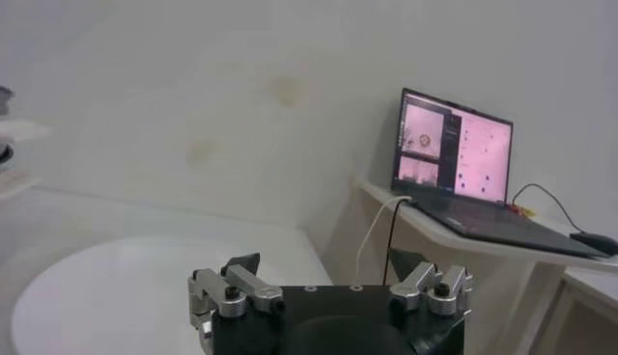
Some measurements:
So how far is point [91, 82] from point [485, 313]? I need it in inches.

Around 49.1 in, point to point.

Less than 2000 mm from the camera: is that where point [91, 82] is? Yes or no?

yes

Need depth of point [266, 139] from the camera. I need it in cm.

The depth is 75.9 cm.

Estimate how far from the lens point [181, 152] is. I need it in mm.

I'd say 712 mm.

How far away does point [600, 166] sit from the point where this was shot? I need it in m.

1.097 m.

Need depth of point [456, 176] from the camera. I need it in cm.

It's roughly 82.1 cm from the lens.

